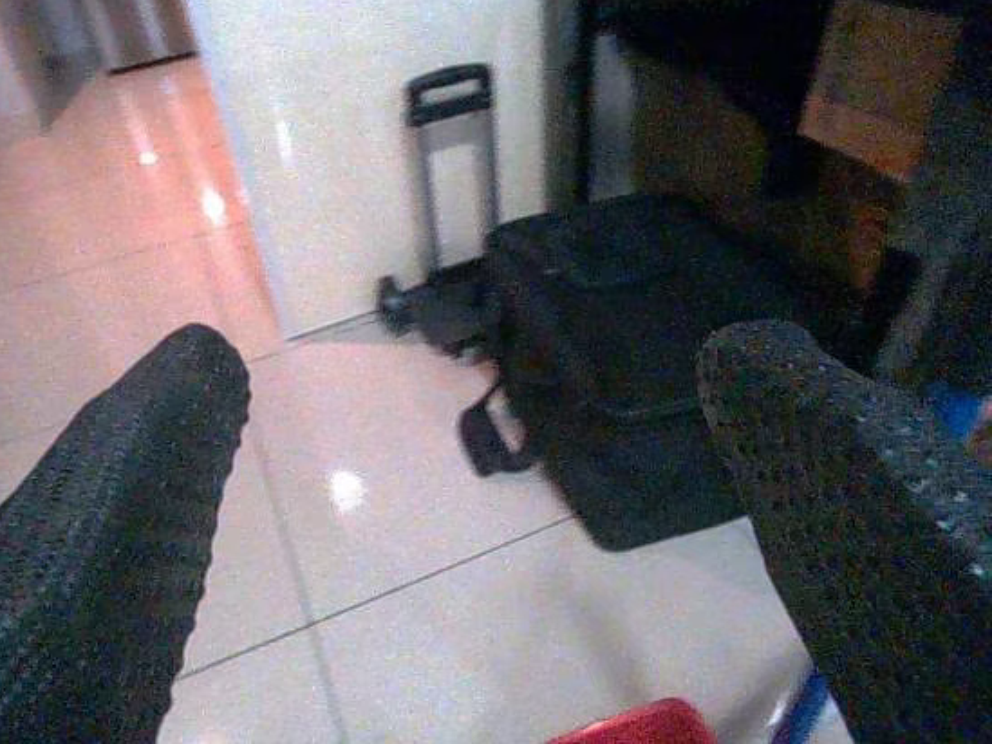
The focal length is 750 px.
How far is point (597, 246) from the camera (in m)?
1.072
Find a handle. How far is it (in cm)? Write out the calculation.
Location: (423, 112)
Edges: (442, 68), (453, 116)
Span in pixels = √((453 − 442)² + (116 − 68)²) = 49 px
Real span ≈ 7.5 cm
Depth = focal length × real span ÷ span in pixels = 750 × 7.5 ÷ 49 = 114.8 cm
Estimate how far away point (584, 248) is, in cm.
107.2
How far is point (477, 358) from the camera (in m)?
1.259
